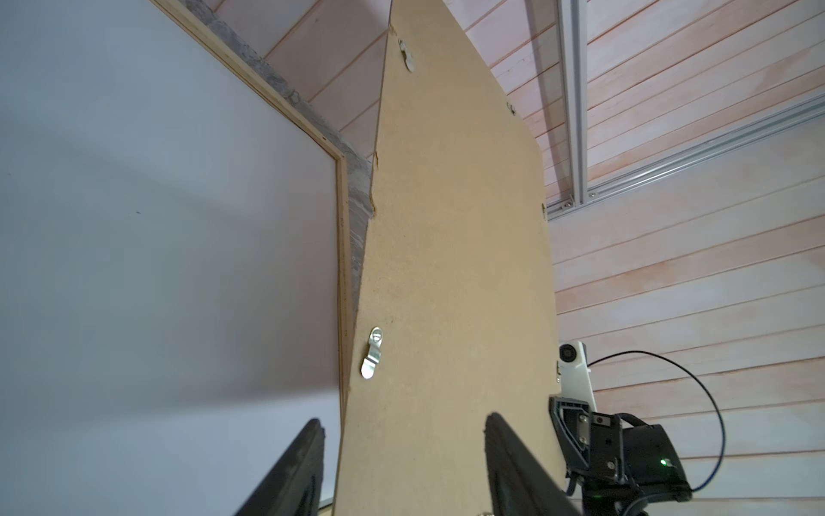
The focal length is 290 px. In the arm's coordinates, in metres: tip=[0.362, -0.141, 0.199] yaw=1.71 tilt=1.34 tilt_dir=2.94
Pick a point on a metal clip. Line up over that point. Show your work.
Metal clip: at (374, 355)
Going straight down, the gripper lands at: (143, 479)
Gap right in the image ≈ 0.014 m
Gap up in the image ≈ 0.035 m
Image right, in the arm's axes = (cos(yaw), sin(yaw)) = (cos(1.71), sin(1.71)) = (-0.139, 0.990)
Image up, in the arm's axes = (-sin(yaw), cos(yaw)) = (-0.990, -0.139)
Move = gap right · image right + gap up · image up = 0.014 · (-0.139, 0.990) + 0.035 · (-0.990, -0.139) = (-0.037, 0.009) m
Goal = tip + move = (0.362, -0.141) + (-0.037, 0.009) = (0.325, -0.132) m
Length of the move = √((-0.037)² + 0.009²) = 0.038 m
Lined up already (within 0.02 m)? 0.038 ≥ 0.02, so no
